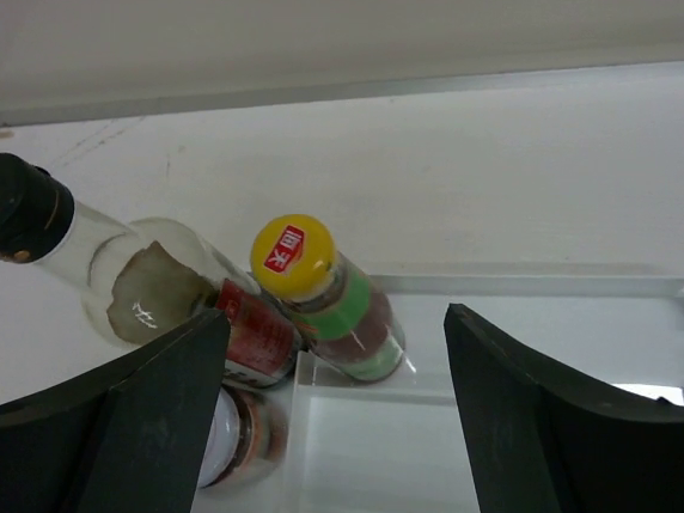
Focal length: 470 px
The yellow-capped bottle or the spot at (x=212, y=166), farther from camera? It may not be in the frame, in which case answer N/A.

spot at (x=212, y=166)

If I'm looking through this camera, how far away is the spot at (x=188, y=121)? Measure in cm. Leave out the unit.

48.5

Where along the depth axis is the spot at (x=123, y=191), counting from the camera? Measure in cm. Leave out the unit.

46.9

